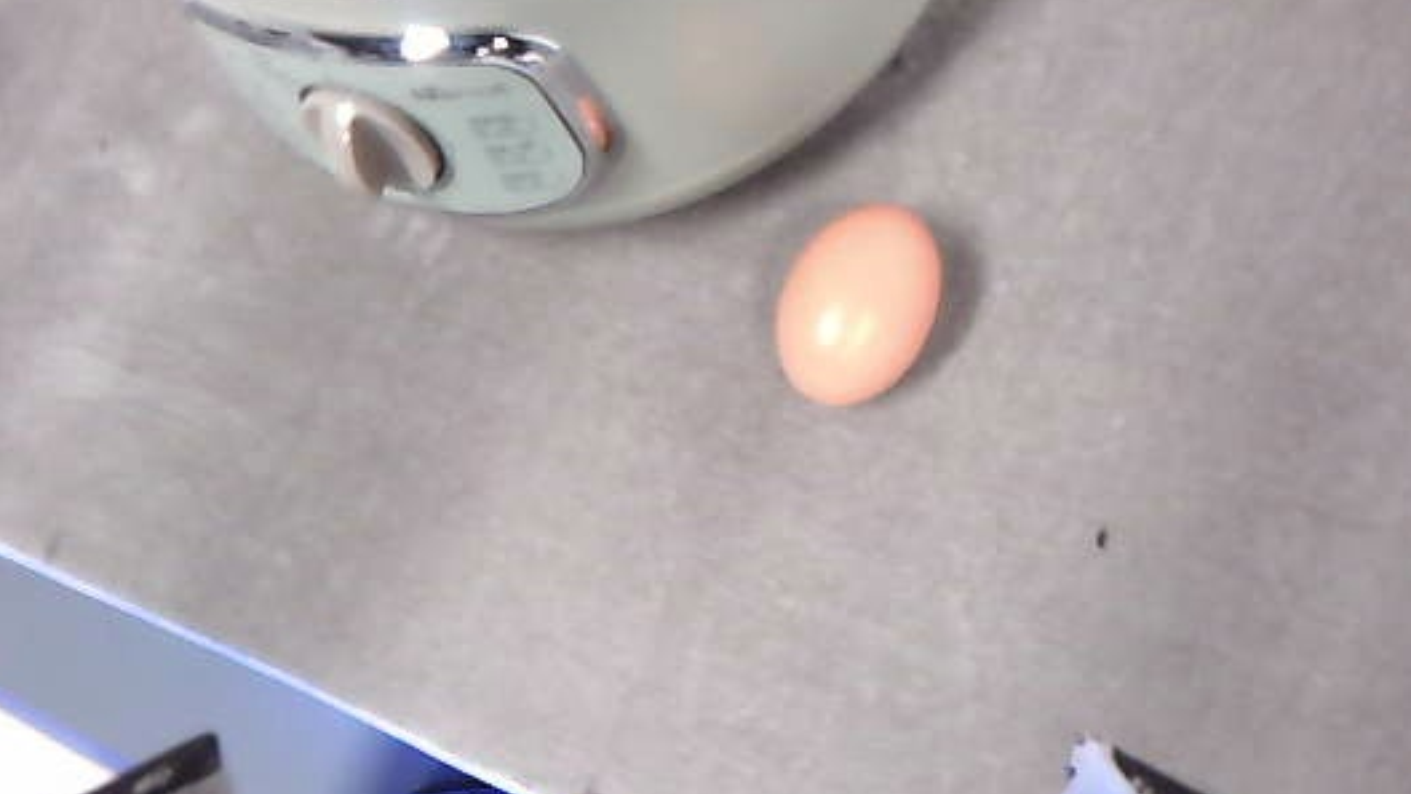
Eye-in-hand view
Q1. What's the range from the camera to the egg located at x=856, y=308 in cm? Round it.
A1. 33 centimeters

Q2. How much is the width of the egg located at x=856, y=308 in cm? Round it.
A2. 4 centimeters

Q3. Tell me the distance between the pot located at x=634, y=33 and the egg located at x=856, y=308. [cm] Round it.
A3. 9 centimeters

